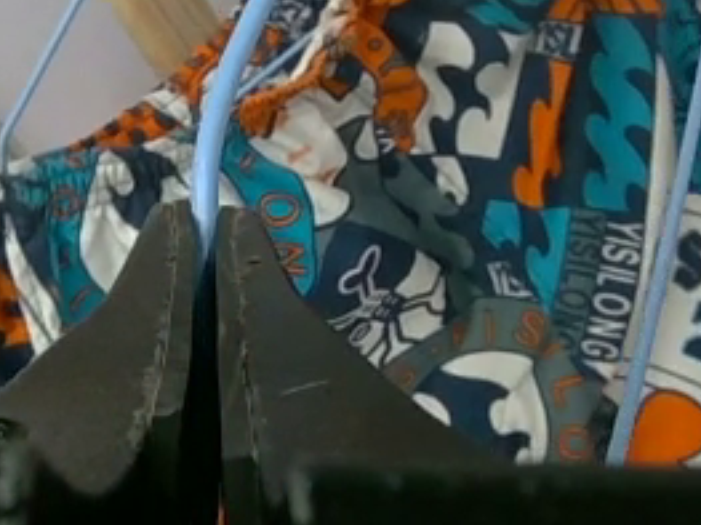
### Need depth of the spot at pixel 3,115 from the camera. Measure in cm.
101.1 centimeters.

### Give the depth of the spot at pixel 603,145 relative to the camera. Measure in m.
0.553 meters.

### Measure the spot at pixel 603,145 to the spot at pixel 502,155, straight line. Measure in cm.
5.0 centimeters.

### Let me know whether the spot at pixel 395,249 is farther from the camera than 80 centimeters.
No.

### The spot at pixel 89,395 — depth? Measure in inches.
3.3 inches.

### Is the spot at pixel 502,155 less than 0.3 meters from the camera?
No.

